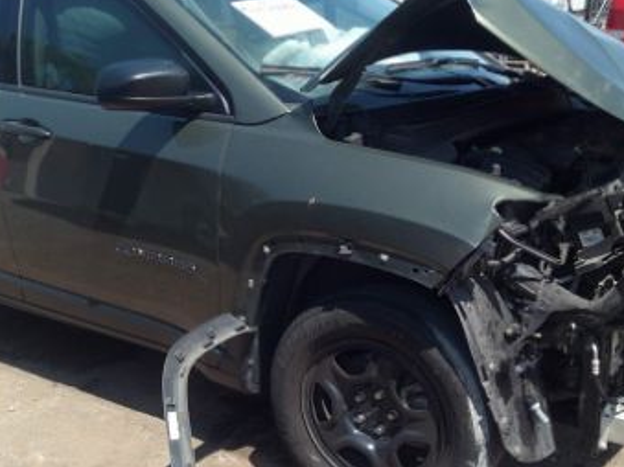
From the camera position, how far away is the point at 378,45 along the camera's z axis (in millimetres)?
2948

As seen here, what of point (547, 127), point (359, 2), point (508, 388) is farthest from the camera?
point (359, 2)

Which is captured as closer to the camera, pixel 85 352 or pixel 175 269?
pixel 175 269

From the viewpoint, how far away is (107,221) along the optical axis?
353 cm

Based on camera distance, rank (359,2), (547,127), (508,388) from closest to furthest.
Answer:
1. (508,388)
2. (547,127)
3. (359,2)

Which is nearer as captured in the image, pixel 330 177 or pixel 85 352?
pixel 330 177

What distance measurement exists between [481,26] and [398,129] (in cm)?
53

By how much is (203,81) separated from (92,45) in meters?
0.64

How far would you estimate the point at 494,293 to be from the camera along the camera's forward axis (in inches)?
109

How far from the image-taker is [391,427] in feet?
9.99

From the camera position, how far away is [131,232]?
11.4ft

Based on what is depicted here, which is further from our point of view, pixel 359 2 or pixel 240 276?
pixel 359 2

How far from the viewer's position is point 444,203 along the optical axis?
276 cm

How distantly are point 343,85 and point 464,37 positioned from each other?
44cm

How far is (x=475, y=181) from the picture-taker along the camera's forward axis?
9.09 ft

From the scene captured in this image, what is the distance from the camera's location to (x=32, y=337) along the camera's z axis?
4.98 m

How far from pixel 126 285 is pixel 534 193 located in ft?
5.43

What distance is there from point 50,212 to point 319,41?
130cm

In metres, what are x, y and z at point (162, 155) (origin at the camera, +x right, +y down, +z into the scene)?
(-0.55, -0.29, 3.34)

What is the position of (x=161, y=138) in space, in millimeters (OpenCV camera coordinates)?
(-556, -348, 3353)

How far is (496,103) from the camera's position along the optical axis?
3.36 m

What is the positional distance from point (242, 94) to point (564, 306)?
132 centimetres

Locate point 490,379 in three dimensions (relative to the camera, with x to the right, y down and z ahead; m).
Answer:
(0.54, 0.44, 2.74)
